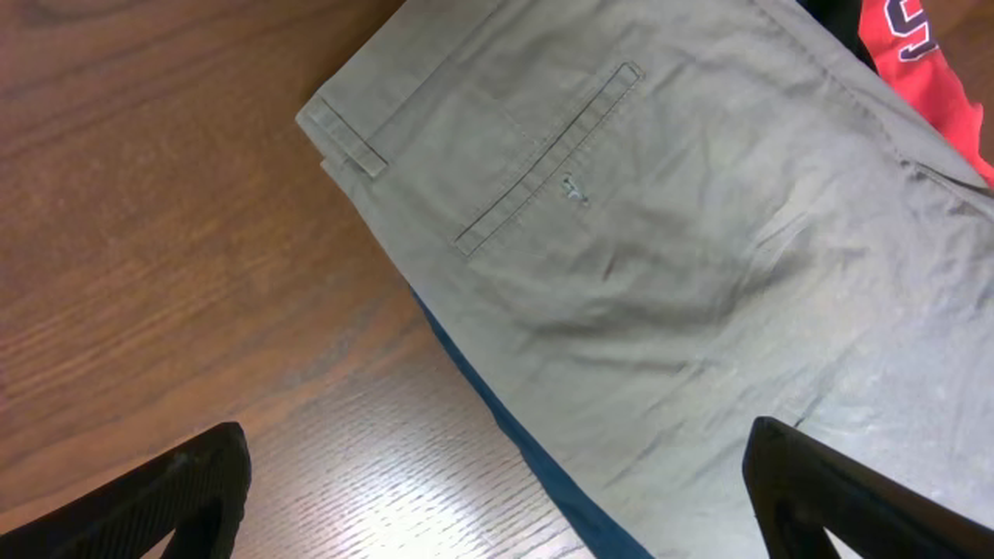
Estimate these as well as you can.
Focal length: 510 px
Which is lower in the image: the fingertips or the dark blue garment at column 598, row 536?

The dark blue garment at column 598, row 536

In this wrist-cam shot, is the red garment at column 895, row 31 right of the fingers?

Yes

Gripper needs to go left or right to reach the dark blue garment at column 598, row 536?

Right

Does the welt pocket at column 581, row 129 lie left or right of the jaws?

Right

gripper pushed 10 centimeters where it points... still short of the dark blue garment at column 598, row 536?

Yes

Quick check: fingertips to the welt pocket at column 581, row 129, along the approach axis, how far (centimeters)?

21.0 centimeters

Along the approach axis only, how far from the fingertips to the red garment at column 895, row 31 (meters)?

0.285 meters

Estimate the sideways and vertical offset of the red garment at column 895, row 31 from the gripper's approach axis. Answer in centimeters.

Right: 25.5 centimeters and up: 8.2 centimeters

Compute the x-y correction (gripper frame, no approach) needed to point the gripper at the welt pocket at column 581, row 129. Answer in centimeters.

Right: 4.7 centimeters and up: 3.1 centimeters

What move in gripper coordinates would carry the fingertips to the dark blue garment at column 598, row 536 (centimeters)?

Right: 6.5 centimeters, down: 20.3 centimeters and forward: 14.4 centimeters

